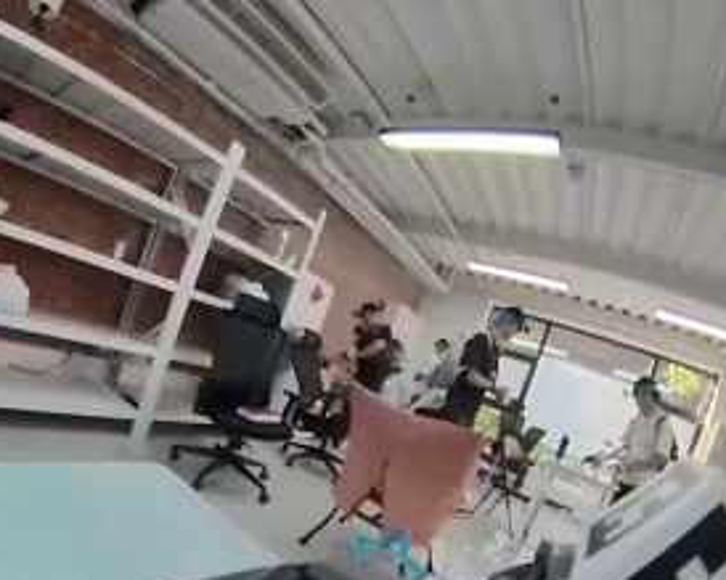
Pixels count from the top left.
1. So how far away from us is the point at (152, 430) in this picture? Roughly is fine.
8 feet.
2. What's the depth to the point at (594, 276)? Roughly is fine.
14 feet.
3. Which is the closer of the two, the point at (446, 94) or the point at (547, 271)?
The point at (446, 94).
4. Distance of the point at (152, 430) relative to the point at (324, 531)? Roughly is fine.
4 feet.
5. Range to the point at (14, 152)? Roughly is fine.
5 feet.
6. Estimate depth: the point at (242, 342). Roughly is fine.
8 feet.
7. Does the point at (324, 531) sit beyond the 3 feet mark from the camera?
Yes.
